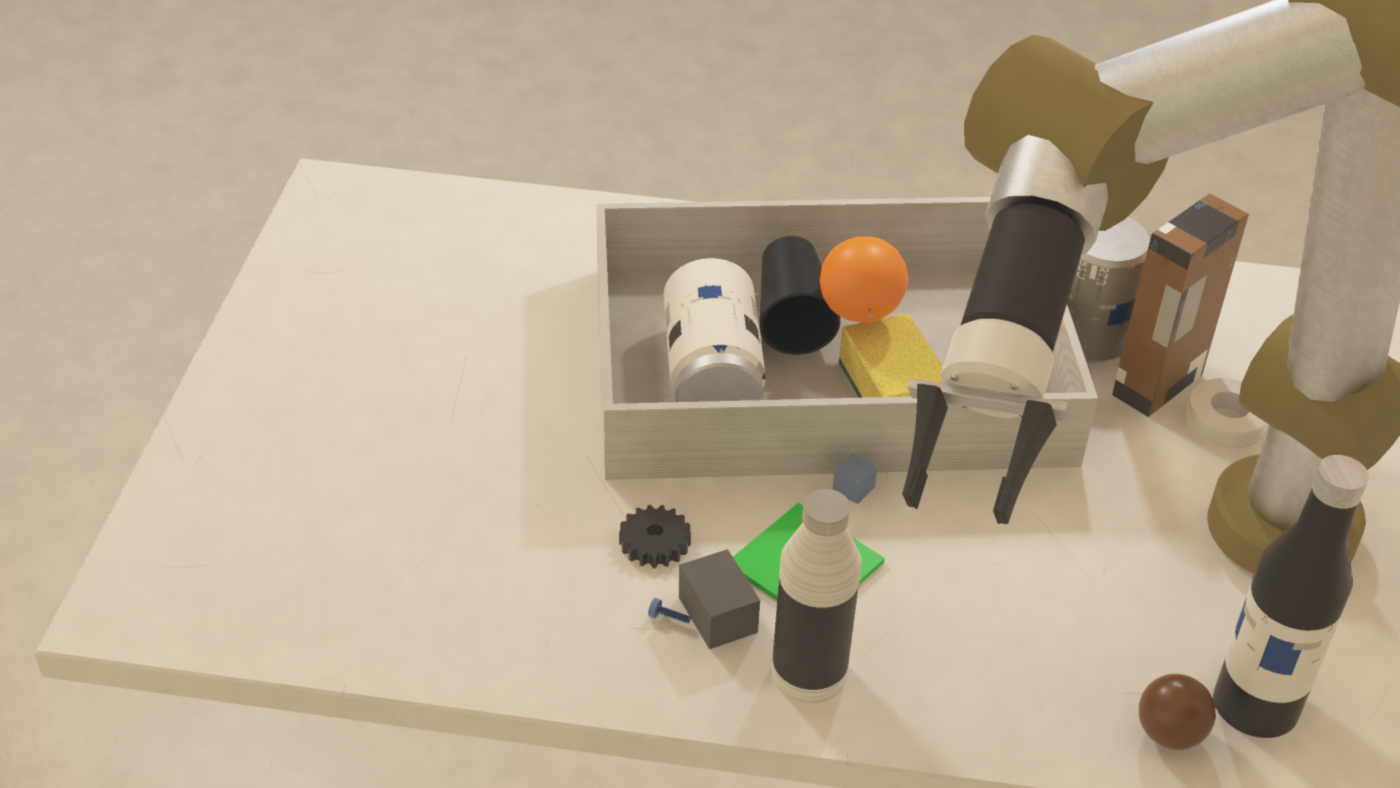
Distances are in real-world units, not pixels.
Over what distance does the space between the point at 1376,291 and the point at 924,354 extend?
0.402 metres

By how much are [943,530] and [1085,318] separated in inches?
9.54

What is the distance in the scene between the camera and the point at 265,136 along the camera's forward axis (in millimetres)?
3044

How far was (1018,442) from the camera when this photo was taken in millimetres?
984

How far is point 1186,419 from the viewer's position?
1487mm

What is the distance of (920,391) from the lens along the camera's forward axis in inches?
39.97

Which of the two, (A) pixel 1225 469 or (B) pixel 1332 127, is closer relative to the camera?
(B) pixel 1332 127

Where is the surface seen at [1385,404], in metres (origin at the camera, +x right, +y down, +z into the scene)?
(0.471, 0.007, 1.243)

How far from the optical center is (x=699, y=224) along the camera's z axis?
5.161 ft

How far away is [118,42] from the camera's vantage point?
3.246m

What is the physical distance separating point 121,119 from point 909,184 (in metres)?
1.335

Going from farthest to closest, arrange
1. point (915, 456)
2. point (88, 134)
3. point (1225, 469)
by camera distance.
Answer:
point (88, 134), point (1225, 469), point (915, 456)

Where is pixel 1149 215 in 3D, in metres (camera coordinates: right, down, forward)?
(0.732, -0.291, 2.947)

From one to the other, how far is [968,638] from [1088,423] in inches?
8.41

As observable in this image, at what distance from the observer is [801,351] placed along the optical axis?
152.9 centimetres

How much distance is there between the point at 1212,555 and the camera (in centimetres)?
137.8
